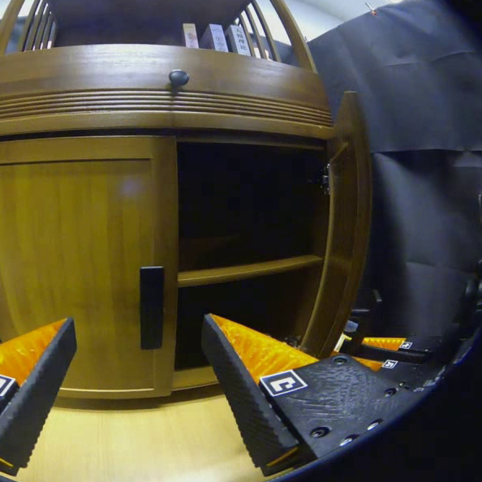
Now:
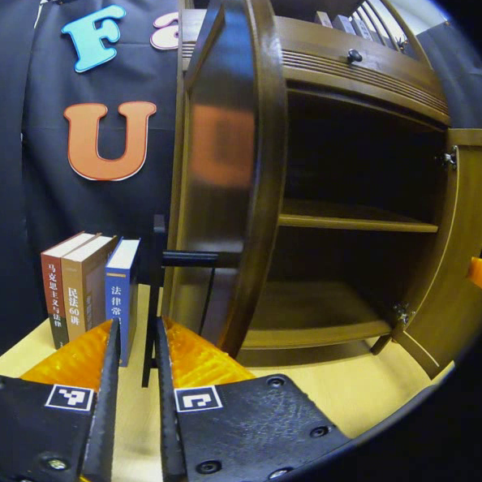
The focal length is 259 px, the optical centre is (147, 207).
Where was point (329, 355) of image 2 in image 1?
[218, 389]
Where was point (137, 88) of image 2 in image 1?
out of view
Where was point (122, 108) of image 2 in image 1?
out of view
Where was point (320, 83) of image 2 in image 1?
[114, 125]
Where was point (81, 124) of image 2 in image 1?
out of view
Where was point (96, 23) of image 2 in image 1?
out of view
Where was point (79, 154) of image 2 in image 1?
out of view
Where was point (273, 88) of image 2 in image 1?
moved
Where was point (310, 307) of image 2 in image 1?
[182, 346]
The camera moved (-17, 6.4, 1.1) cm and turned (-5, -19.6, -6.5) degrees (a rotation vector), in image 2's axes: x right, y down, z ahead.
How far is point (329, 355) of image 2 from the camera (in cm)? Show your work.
Match in image 1: (218, 389)
Lens distortion: too large to triangulate
Depth by eye: about 38.9 cm
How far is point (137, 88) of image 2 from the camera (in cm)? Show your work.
Match in image 1: out of view, so can't triangulate
Depth by eye: about 78.0 cm
